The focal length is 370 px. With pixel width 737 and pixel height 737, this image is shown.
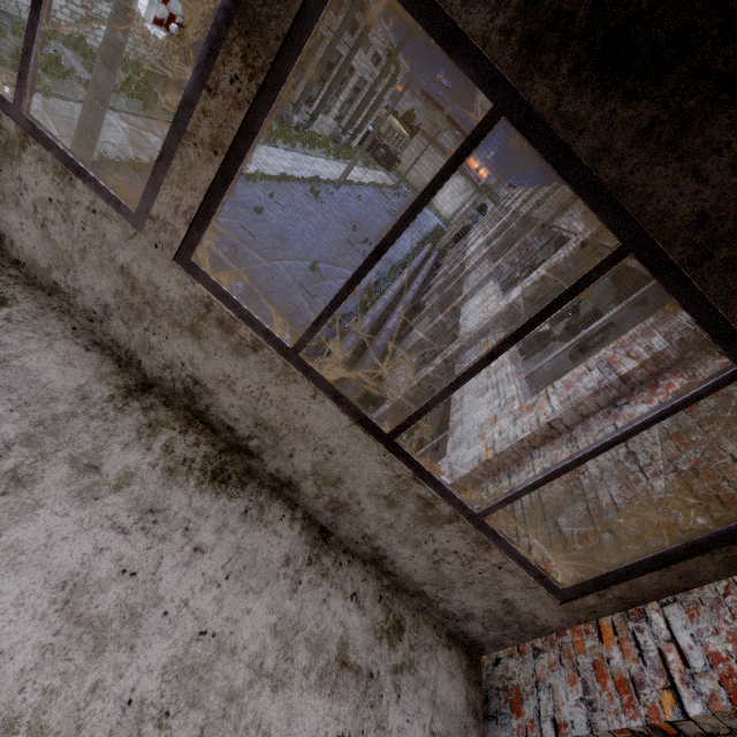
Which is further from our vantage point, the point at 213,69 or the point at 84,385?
the point at 84,385

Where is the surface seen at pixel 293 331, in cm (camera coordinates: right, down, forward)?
(-253, -125, 1235)

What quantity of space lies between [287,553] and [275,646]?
0.46 metres

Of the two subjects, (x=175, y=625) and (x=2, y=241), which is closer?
(x=175, y=625)

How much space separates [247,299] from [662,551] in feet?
38.6

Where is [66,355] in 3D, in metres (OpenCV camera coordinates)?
(-1.71, -0.07, 2.09)

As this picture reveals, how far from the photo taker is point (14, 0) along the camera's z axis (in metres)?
13.4

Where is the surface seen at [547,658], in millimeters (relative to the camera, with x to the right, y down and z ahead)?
(1117, 1807, 2299)

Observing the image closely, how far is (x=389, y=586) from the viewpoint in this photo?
99.4 inches

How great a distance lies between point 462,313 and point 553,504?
8.94m

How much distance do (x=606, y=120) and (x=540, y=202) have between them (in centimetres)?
1545

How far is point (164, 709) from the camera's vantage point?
4.76 ft

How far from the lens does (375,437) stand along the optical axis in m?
2.10

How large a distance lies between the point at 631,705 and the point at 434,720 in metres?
1.04

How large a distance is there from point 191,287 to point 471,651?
3046 millimetres

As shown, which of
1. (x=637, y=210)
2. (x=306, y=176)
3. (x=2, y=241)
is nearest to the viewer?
(x=637, y=210)

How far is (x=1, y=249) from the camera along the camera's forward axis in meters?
2.18

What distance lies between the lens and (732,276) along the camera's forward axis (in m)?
1.36

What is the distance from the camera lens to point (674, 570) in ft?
6.41

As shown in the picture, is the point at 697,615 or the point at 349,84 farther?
the point at 349,84

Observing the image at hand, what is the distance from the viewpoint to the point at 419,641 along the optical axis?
2.40 m

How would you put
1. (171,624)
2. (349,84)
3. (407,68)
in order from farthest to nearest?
(407,68), (349,84), (171,624)

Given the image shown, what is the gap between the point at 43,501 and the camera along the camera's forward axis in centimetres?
161
